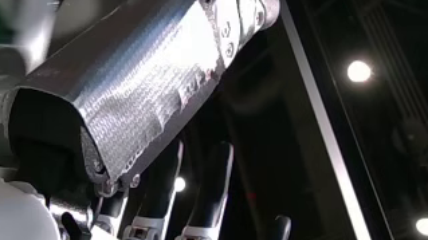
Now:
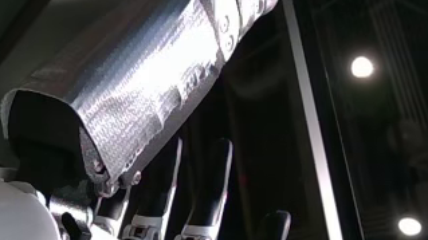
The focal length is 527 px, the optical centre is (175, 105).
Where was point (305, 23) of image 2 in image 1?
[308, 39]
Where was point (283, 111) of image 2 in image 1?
[284, 124]
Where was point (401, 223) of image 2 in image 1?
[418, 223]
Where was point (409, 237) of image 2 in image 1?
out of view
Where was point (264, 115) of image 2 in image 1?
[266, 130]
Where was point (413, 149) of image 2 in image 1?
[419, 147]
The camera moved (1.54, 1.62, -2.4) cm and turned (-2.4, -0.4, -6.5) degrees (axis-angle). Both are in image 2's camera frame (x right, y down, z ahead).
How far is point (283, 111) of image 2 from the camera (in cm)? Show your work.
In image 1: (284, 124)
Lens distortion: small
Without the rotation = (284, 124) rotated by (2.4, 0.4, 6.5) degrees = (286, 114)
Disparity in x = 286 - 283 = 3 px, too small to triangulate
Depth: about 408.8 cm
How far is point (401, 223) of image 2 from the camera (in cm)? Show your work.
In image 1: (418, 223)
Lens distortion: small
Without the rotation = (418, 223) rotated by (2.4, 0.4, 6.5) degrees = (407, 227)
Disparity in x = 407 - 401 = 6 px, too small to triangulate
Depth: about 321.8 cm
